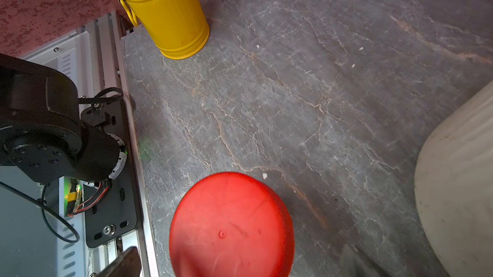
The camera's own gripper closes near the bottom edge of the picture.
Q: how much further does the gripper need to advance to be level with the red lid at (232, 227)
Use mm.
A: 16 millimeters
